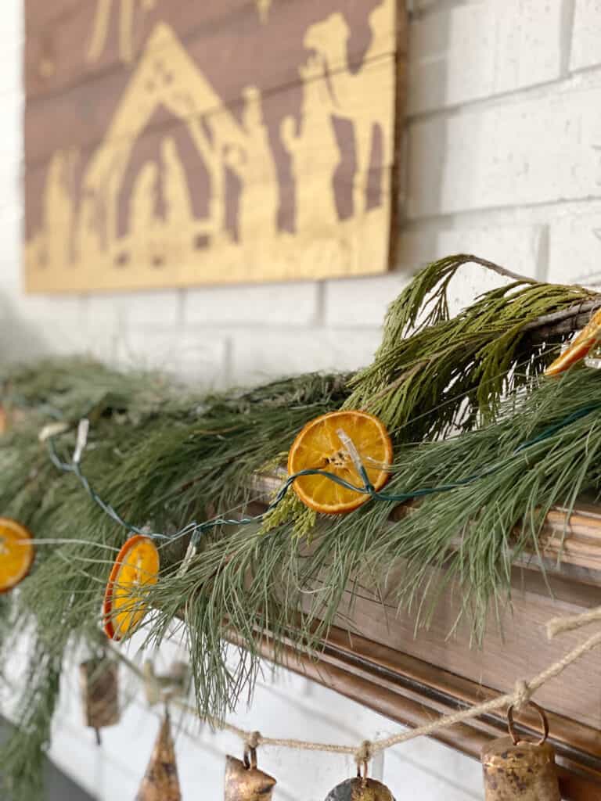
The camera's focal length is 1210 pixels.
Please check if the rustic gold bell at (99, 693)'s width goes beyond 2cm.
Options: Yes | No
Yes
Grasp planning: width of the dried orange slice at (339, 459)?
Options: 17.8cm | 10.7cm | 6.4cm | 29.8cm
6.4cm
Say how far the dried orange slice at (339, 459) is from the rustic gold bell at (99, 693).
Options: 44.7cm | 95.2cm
44.7cm
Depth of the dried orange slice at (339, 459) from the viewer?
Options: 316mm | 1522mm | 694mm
694mm
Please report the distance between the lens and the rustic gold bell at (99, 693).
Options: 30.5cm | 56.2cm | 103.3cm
103.3cm
